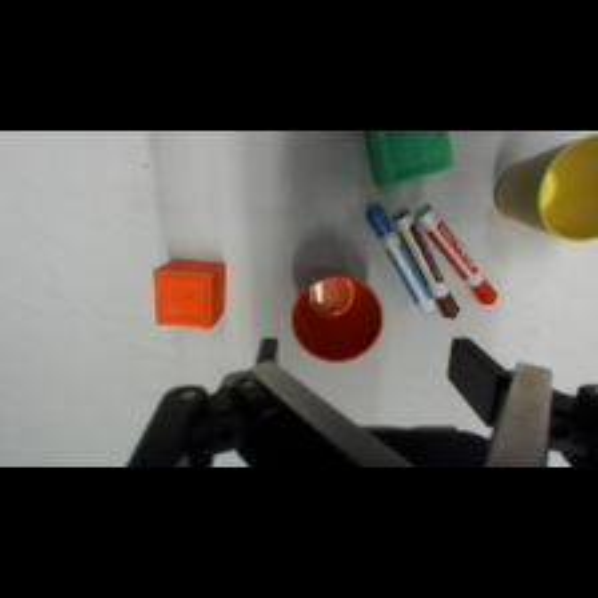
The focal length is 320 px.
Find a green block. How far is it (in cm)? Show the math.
Position in the image: (396, 156)
Edge pixels: (372, 158), (452, 158)
Size in pixels = 452 − 372 = 80 px
Physical size ≈ 6.5 cm
Distance from the camera = focal length × physical size / size in pixels = 320 × 6.5 / 80 = 26.0 cm
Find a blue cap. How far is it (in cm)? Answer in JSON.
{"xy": [377, 220], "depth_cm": 31.5}
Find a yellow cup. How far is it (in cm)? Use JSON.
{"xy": [556, 190], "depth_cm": 31.3}
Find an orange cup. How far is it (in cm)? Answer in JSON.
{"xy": [335, 321], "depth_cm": 35.2}
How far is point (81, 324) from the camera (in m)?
0.371
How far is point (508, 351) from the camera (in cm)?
37.0
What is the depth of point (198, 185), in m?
0.325
